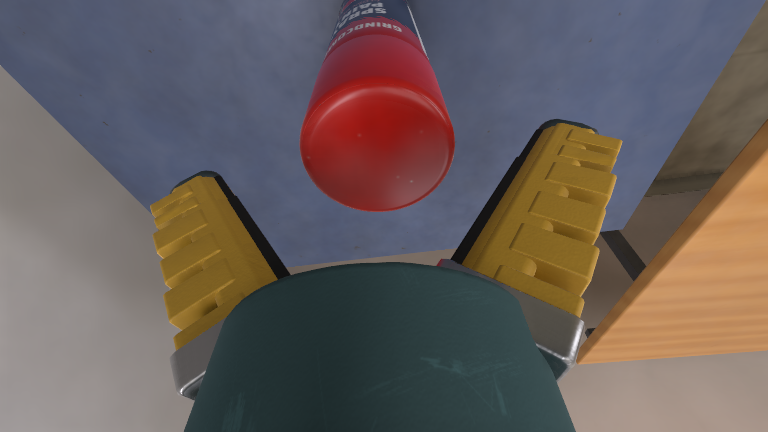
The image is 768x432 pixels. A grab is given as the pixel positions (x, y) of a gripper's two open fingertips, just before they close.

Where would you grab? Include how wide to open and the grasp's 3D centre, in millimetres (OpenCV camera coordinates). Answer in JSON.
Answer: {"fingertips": [[287, 122], [466, 120]], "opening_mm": 85, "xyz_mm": [-3, -45, 142]}

